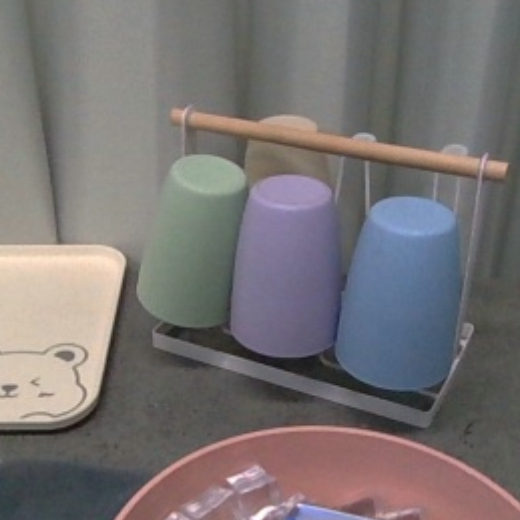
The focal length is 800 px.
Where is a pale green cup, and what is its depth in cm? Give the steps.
Pixel: (185, 276)
Edge pixels: (178, 326), (205, 155)
Apparent size = sqrt((205 - 178)^2 + (326 - 155)^2) = 173 px
Real size: about 12.3 cm
Depth = focal length * real size / apparent size = 800 * 12.3 / 173 = 56.9 cm
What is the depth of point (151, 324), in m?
0.69
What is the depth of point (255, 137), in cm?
59.0
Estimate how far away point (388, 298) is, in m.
0.49
